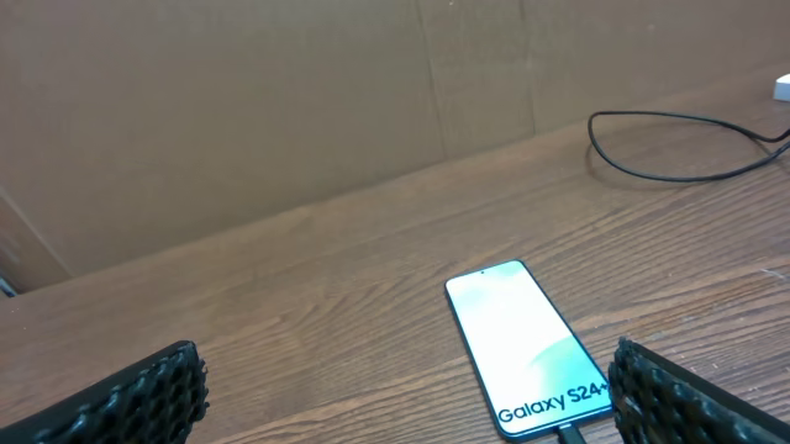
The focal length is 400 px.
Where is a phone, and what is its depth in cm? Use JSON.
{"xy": [541, 378], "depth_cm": 26.2}
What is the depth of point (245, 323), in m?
0.41
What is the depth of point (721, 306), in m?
0.28
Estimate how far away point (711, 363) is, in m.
0.25
